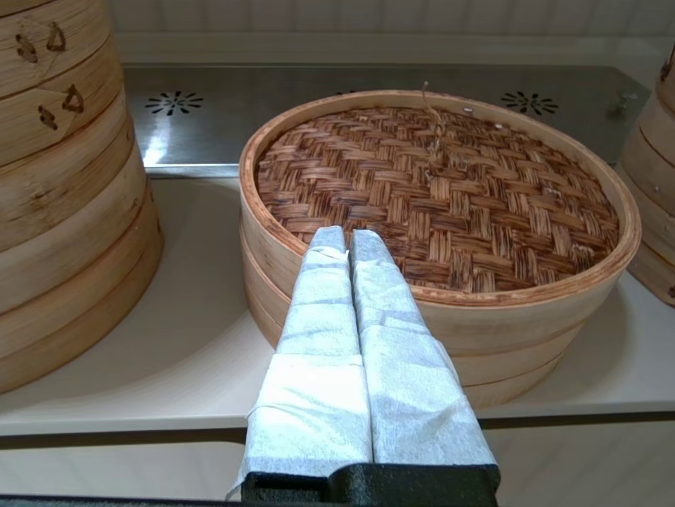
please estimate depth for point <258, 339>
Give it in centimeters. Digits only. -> 35
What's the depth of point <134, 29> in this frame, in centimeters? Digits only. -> 65
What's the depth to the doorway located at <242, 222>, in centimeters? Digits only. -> Not in frame
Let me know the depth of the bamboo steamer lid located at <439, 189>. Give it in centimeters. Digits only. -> 31
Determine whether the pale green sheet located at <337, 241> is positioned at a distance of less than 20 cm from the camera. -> Not in the image
